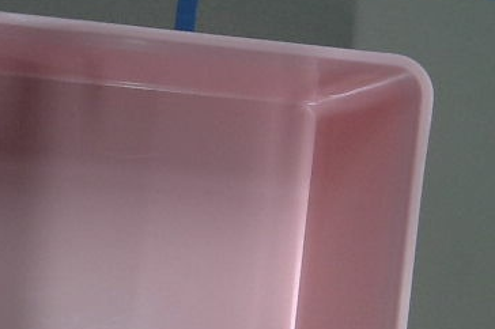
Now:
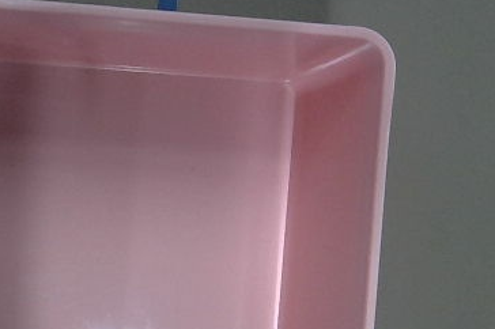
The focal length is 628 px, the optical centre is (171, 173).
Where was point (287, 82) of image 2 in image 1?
[308, 104]
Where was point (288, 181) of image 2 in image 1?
[307, 208]
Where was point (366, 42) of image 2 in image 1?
[401, 71]
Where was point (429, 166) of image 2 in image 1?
[453, 196]
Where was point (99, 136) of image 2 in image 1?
[110, 156]
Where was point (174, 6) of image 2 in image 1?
[192, 21]
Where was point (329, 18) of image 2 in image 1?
[354, 38]
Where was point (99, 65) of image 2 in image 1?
[112, 82]
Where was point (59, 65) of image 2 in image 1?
[70, 81]
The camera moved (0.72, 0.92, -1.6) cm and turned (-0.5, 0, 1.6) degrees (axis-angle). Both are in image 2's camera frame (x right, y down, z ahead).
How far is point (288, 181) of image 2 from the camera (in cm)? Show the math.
Same point in image 1: (307, 208)
Lens distortion: small
With the camera's turn undone = (307, 208) rotated by (0.5, 0, -1.6) degrees = (308, 199)
Shift in x = 308 - 288 = 20 px
Pixels from centre = 308 - 171 = 137 px
Depth = (focal length * move right - pixels from centre * move ahead) / shift = (628 * 0.72 - 137 * (-1.6)) / 20 = (452.16 - (-219.2)) / 20 = 671.36 / 20 = 33.6 cm
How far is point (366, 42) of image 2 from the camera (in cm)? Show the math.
Same point in image 1: (401, 71)
Lens distortion: small
With the camera's turn undone = (401, 71) rotated by (0.5, 0, -1.6) degrees = (398, 59)
Shift in x = 398 - 366 = 32 px
Pixels from centre = 398 - 171 = 227 px
Depth = (focal length * move right - pixels from centre * move ahead) / shift = (628 * 0.72 - 227 * (-1.6)) / 32 = (452.16 - (-363.2)) / 32 = 815.36 / 32 = 25.5 cm
